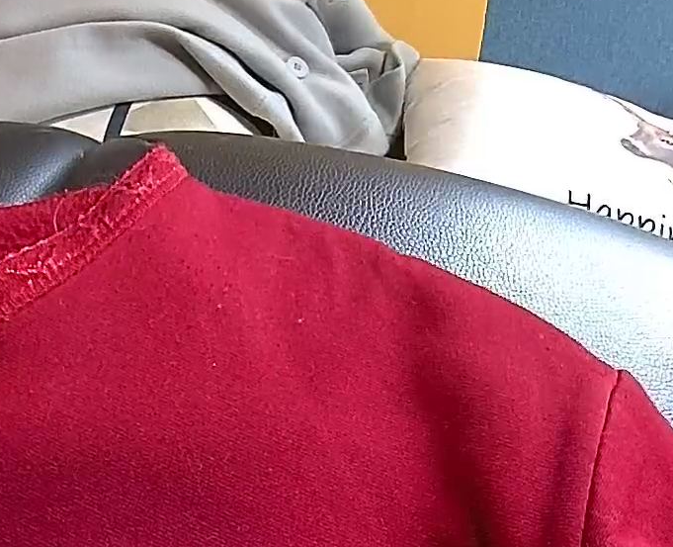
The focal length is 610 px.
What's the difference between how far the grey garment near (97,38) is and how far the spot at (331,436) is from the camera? Around 0.334 meters deeper.
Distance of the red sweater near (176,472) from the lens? 0.120 meters from the camera.
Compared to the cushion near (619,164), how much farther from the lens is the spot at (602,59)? 0.204 meters.
